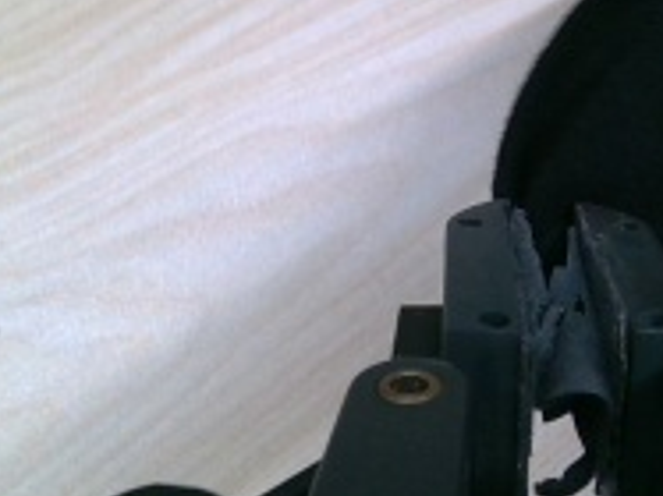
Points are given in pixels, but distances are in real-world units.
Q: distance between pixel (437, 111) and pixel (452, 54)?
around 2 cm

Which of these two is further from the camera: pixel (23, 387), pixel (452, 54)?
pixel (452, 54)

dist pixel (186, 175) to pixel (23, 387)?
around 6 cm

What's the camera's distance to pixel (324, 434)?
around 17 cm

